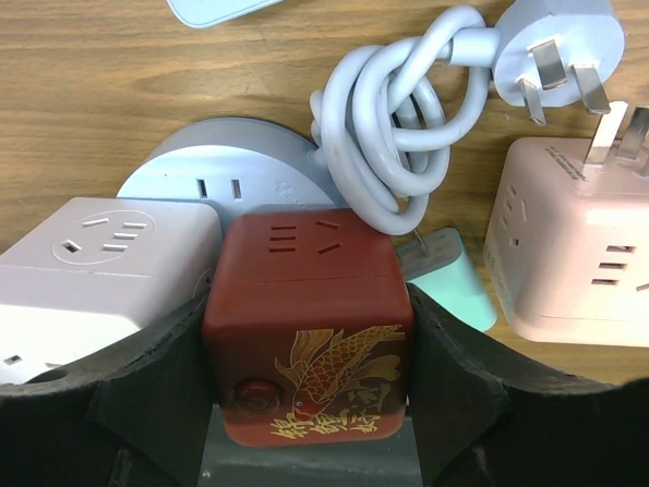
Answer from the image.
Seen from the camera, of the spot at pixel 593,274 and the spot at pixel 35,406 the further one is the spot at pixel 593,274.
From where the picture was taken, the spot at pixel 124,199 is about 15.7 cm away.
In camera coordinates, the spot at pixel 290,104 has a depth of 16.6 cm.
